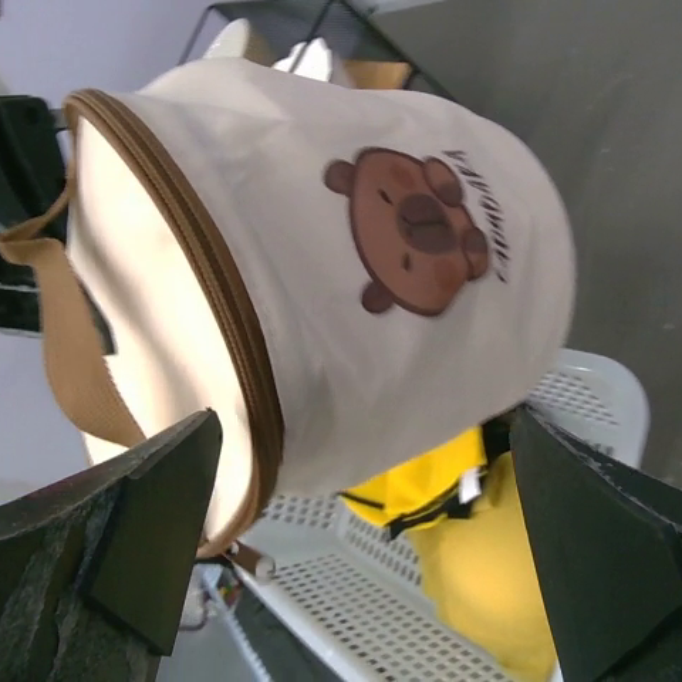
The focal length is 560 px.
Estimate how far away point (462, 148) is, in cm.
21.2
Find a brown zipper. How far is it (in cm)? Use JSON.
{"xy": [138, 145], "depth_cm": 14.2}
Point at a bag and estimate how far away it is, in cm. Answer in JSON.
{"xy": [324, 263], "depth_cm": 15.9}
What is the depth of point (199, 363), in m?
0.16
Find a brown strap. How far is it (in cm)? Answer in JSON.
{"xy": [84, 390], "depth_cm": 17.8}
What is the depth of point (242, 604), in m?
0.67
